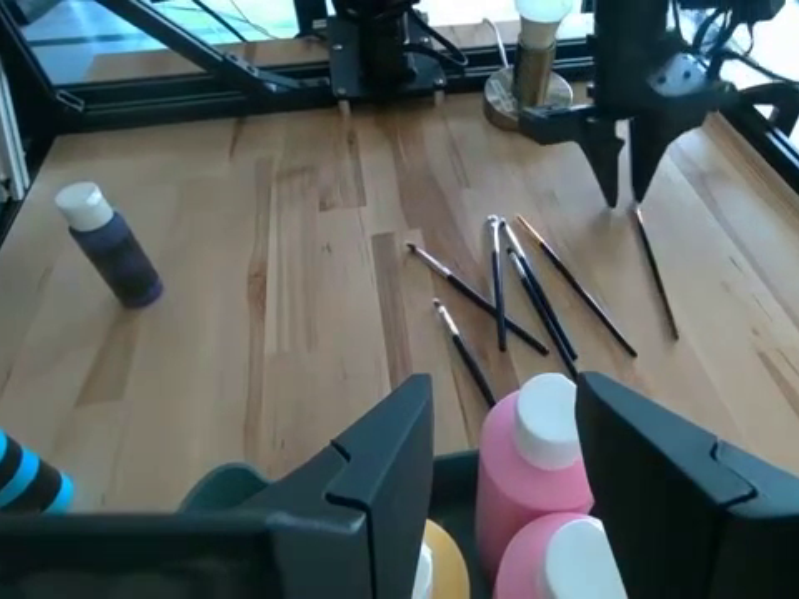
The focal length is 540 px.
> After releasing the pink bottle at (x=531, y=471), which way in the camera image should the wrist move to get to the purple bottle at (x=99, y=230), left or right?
left
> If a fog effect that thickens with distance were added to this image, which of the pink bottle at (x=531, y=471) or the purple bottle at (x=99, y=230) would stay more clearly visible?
the pink bottle
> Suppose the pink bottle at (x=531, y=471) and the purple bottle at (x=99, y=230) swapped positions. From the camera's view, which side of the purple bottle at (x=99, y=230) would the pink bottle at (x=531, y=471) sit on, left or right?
left
